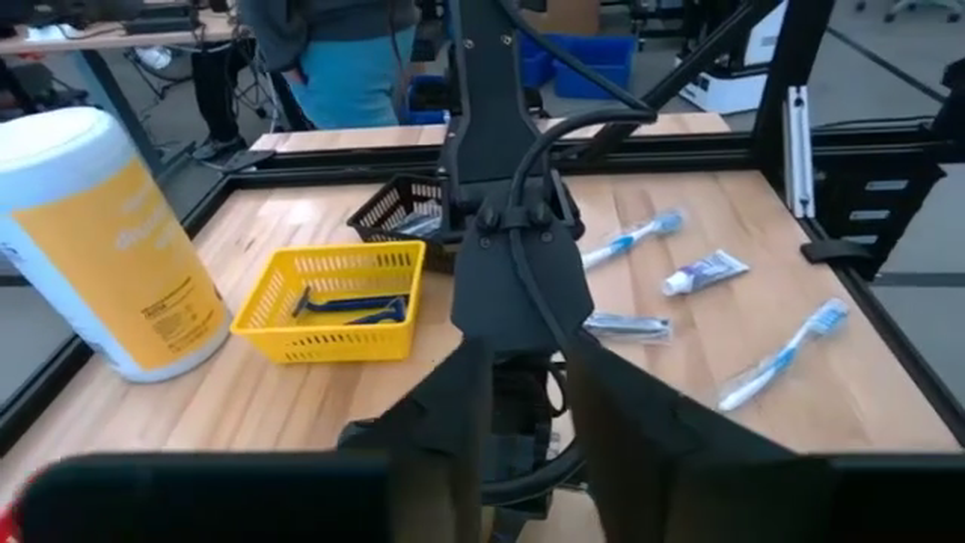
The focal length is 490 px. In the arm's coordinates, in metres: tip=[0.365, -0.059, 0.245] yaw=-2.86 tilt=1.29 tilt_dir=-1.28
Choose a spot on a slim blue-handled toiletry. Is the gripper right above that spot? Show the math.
Slim blue-handled toiletry: pixel (745, 385)
Going straight down, the gripper lands: below the image
Gap right in the image ≈ 0.180 m
Gap up in the image ≈ 0.178 m
Image right, in the arm's axes = (cos(yaw), sin(yaw)) = (cos(-2.86), sin(-2.86)) = (-0.961, -0.278)
Image up, in the arm's axes = (-sin(yaw), cos(yaw)) = (0.278, -0.961)
Move = gap right * image right + gap up * image up = 0.180 * (-0.961, -0.278) + 0.178 * (0.278, -0.961) = (-0.123, -0.221) m
Target = tip + move = (0.365, -0.059) + (-0.123, -0.221) = (0.242, -0.280) m
Distance to move = sqrt((-0.123)^2 + (-0.221)^2) = 0.253 m
Lined up (within 0.02 m)? 0.253 >= 0.02, so no
